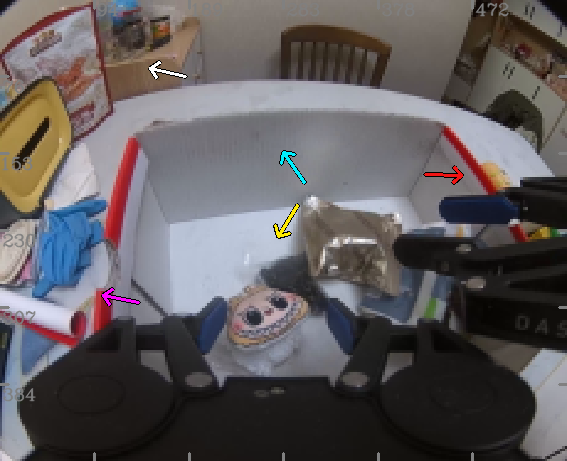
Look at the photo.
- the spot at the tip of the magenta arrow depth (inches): 3.8
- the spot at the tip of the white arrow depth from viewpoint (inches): 14.8
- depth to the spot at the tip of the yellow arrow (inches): 9.7
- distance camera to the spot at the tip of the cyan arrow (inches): 8.2
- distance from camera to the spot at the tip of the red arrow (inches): 7.6
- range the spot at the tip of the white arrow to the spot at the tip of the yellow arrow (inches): 16.5
